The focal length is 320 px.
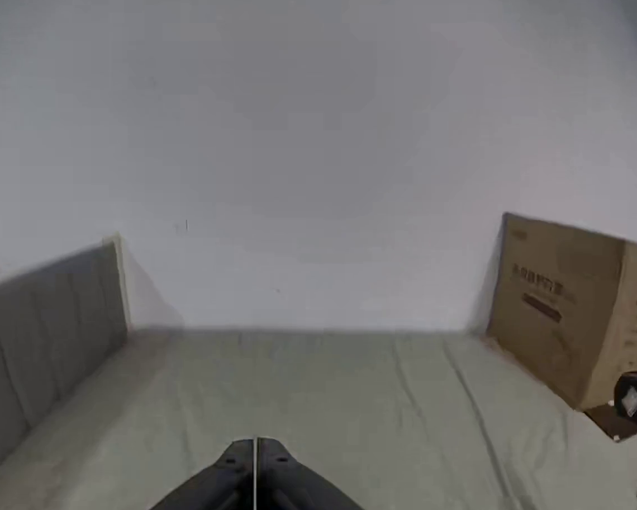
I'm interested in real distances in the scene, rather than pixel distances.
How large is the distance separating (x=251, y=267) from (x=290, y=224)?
0.681 feet

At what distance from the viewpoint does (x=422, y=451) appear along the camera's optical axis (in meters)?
0.562

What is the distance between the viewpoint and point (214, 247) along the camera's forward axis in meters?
1.102

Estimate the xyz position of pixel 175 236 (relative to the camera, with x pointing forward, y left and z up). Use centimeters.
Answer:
(107.9, 51.5, 7.8)

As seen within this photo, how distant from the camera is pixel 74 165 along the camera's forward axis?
971 mm

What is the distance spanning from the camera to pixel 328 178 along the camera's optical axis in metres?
1.106

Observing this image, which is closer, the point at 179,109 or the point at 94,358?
the point at 94,358

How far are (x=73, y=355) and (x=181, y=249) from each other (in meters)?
0.541

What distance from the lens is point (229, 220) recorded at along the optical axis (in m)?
1.093

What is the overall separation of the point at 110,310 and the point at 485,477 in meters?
1.181

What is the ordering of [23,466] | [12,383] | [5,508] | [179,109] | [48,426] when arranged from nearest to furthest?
[5,508], [23,466], [12,383], [48,426], [179,109]

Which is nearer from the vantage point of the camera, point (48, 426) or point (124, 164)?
point (48, 426)

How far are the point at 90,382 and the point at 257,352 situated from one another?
537 millimetres

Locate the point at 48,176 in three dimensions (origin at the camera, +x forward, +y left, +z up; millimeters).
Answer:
(956, 1059, 378)

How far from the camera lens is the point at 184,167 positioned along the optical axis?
3.421ft

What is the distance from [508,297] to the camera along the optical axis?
1.149 metres

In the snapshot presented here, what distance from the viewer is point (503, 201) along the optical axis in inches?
46.59

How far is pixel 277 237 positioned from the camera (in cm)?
112.2

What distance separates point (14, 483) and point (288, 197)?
1123mm

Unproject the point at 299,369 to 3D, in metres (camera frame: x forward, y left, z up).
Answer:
(0.881, 0.050, -0.332)

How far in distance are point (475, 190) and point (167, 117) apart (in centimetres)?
116.7

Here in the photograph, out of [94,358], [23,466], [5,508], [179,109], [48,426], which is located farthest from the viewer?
[179,109]

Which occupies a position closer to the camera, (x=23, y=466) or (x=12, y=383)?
(x=23, y=466)
